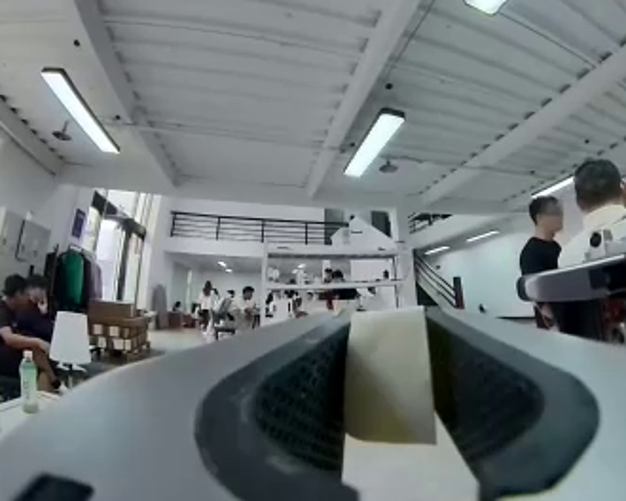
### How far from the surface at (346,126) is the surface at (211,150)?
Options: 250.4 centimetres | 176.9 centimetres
176.9 centimetres

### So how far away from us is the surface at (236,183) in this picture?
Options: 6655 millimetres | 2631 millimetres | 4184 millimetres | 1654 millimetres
4184 millimetres

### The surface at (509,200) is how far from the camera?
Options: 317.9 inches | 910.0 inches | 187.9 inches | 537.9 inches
187.9 inches

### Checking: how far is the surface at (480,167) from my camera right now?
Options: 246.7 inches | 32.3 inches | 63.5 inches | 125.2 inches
125.2 inches

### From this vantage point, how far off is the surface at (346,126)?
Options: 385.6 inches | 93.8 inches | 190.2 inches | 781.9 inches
93.8 inches

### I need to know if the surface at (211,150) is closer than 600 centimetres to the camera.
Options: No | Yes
Yes

